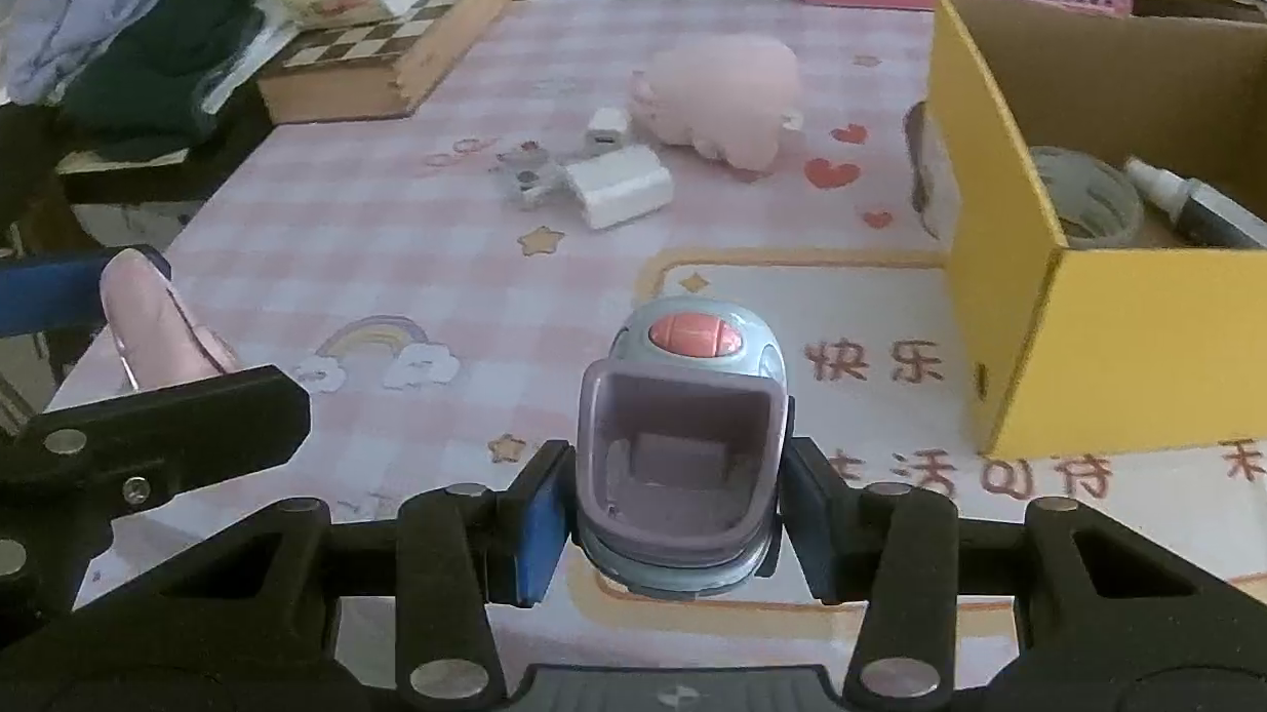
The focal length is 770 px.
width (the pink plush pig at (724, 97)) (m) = 0.075
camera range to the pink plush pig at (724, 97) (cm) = 43.6
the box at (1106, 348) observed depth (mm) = 245
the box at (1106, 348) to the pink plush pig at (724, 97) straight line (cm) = 26.3
